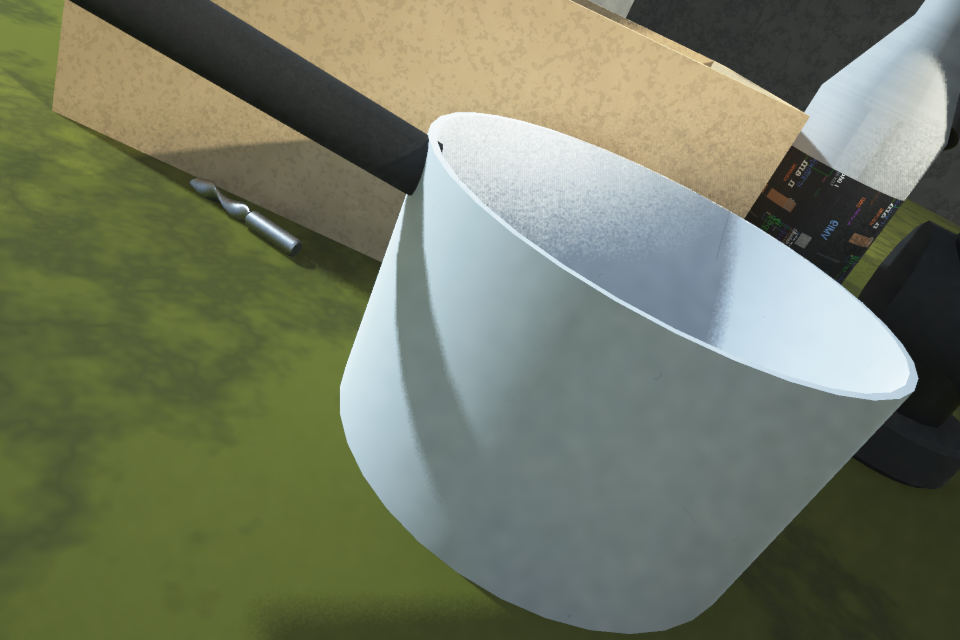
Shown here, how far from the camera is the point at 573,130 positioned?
358mm

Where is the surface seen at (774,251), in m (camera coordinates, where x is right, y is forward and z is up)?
(0.144, 0.335, 0.033)

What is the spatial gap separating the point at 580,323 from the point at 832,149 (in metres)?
0.28

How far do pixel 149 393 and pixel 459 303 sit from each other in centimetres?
12.3

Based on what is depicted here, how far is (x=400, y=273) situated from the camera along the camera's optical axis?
240 mm

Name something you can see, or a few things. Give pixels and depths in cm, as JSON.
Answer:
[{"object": "pot", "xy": [555, 374], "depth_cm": 19.5}]

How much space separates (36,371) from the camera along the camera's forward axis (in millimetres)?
235

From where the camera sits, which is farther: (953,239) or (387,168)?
(953,239)

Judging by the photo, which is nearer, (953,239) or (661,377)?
(661,377)

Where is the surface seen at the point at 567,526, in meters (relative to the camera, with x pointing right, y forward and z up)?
(0.027, 0.214, -0.064)

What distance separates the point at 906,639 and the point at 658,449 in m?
0.21

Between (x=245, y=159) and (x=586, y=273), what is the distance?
0.672 feet

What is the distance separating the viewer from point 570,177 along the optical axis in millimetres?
354

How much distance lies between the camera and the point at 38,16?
51.8 centimetres

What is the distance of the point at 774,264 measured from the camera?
33.5cm

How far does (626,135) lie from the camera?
13.95 inches

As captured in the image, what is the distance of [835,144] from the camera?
1.260 feet

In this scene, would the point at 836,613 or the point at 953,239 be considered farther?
the point at 953,239
